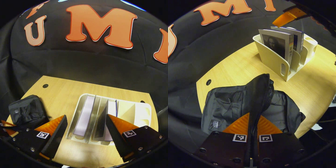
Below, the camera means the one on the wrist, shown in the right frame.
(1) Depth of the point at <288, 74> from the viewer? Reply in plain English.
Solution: 363 mm, roughly.
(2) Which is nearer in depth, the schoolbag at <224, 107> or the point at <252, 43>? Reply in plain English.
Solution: That's the schoolbag at <224, 107>.
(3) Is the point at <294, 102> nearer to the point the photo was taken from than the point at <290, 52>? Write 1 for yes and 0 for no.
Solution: 0
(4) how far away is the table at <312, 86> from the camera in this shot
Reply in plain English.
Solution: The table at <312, 86> sits about 293 mm away.
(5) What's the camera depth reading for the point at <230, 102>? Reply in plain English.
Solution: I'd say 319 mm.
